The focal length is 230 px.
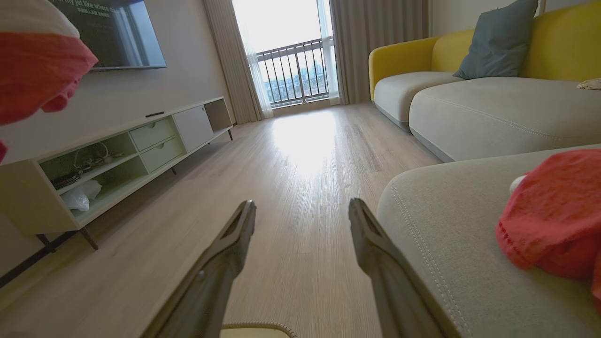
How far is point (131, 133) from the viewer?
1.354 metres

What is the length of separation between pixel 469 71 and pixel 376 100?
1115mm

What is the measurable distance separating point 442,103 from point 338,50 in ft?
8.035

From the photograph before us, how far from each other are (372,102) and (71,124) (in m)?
2.971

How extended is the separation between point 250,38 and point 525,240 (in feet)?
12.104

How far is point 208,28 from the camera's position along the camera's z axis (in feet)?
10.012

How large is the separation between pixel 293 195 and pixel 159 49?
1812mm

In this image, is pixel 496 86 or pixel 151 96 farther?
pixel 151 96

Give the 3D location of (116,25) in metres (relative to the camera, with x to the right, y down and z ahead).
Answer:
(-1.279, -1.005, 1.561)

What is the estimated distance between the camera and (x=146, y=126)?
146.9cm

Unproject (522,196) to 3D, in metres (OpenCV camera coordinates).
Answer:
(0.241, 0.029, 0.246)

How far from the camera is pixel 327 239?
878 mm

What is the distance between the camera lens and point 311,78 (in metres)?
3.503

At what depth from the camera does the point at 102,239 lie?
1.213 meters

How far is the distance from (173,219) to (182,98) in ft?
5.136

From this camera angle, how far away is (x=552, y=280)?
0.714 ft

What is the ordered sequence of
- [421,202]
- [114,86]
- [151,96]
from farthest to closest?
1. [151,96]
2. [114,86]
3. [421,202]

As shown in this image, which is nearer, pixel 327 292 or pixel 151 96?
pixel 327 292

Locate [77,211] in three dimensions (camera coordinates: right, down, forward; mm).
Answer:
(-1076, 206, 1093)

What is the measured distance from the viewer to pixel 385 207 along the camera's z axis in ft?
1.640

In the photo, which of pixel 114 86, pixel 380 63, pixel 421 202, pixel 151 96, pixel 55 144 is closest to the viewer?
pixel 421 202

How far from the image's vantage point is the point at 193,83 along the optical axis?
257.7 cm

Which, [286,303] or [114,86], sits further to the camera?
[114,86]
